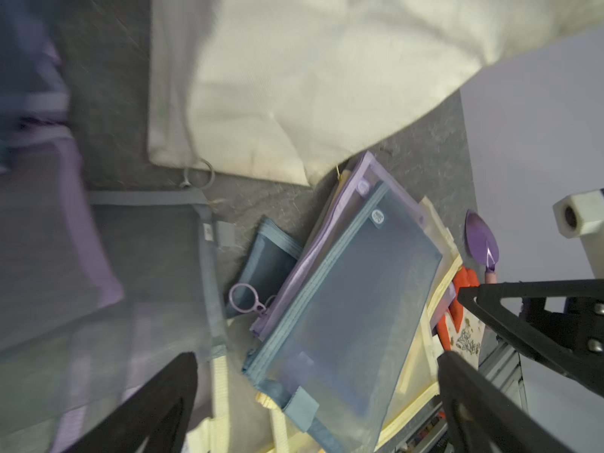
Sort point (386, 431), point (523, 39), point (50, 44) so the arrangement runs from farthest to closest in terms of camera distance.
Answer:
1. point (386, 431)
2. point (50, 44)
3. point (523, 39)

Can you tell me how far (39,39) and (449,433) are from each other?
28.8 cm

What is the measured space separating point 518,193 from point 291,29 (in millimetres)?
570

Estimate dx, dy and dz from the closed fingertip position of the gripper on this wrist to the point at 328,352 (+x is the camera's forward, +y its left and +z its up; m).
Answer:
(0.110, -0.019, -0.045)

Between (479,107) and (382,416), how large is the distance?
57.5cm

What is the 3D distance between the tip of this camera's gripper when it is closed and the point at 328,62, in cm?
13.7

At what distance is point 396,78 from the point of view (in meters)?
0.138

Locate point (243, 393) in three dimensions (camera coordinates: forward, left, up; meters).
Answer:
(0.221, 0.049, -0.134)

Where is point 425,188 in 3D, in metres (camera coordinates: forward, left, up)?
(0.400, -0.198, 0.056)

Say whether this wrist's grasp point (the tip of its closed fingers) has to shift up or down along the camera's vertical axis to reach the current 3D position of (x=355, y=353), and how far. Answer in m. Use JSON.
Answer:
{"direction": "down", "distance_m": 0.052}

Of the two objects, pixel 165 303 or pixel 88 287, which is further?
pixel 165 303

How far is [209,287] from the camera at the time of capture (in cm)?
21.3

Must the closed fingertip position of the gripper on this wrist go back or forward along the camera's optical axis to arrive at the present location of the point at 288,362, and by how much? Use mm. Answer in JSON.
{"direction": "forward", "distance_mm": 94}

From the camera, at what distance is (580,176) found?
0.420m

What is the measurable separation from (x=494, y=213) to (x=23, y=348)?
67.8cm

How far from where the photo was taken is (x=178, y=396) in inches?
3.38

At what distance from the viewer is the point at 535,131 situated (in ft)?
1.505

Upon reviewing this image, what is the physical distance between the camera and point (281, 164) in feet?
0.811

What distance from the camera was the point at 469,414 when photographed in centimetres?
7.6

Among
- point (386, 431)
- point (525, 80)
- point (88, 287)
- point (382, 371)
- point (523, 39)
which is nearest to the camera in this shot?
point (523, 39)

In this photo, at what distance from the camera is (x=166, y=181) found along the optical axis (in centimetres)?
20.3

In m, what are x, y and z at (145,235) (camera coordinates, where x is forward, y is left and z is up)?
(0.191, 0.115, -0.006)

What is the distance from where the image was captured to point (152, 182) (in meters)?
0.197

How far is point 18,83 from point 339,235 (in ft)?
0.755

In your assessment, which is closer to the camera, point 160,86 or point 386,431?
point 160,86

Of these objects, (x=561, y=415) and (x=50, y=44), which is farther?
(x=561, y=415)

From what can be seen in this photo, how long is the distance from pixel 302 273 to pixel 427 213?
25.3cm
